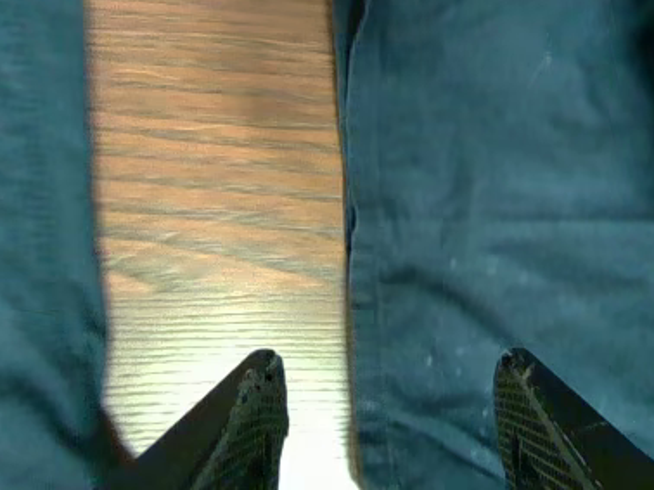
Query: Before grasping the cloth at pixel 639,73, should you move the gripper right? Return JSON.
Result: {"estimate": true}
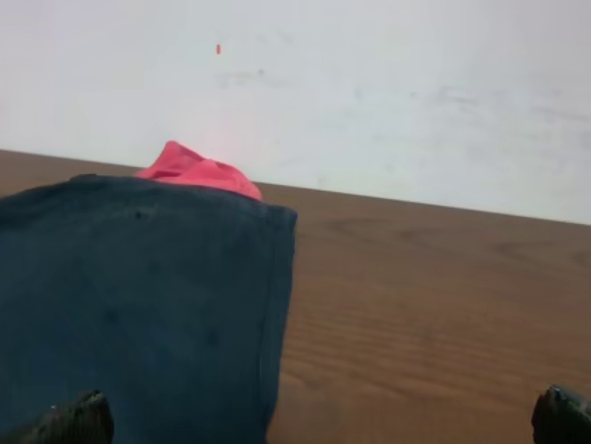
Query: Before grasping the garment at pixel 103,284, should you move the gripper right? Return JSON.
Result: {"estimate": false}
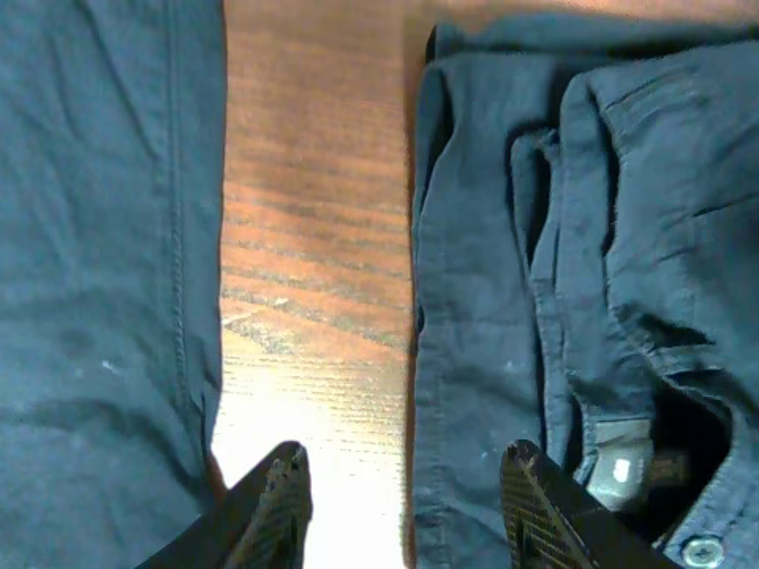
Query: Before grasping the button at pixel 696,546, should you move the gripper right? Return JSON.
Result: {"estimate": true}
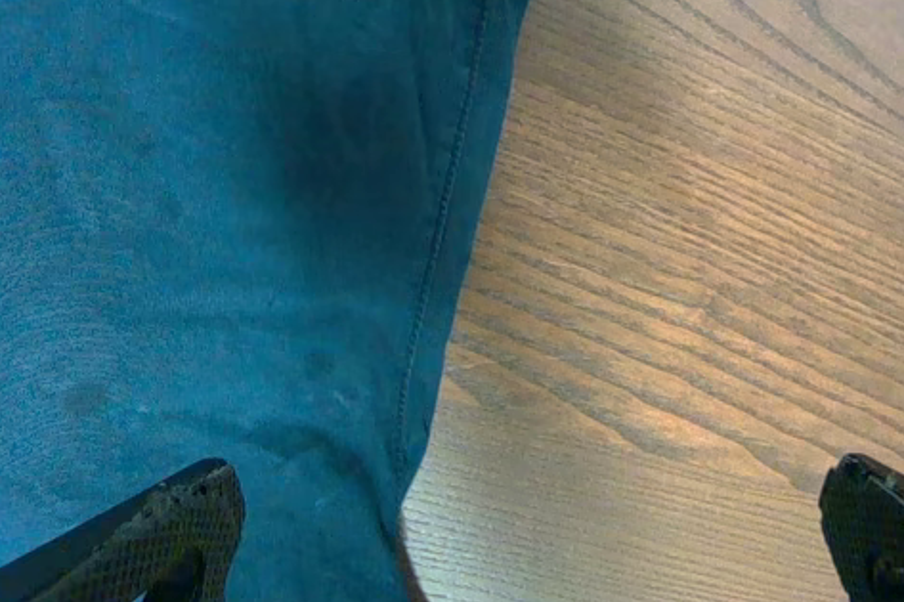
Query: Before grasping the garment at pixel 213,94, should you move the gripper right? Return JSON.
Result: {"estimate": false}
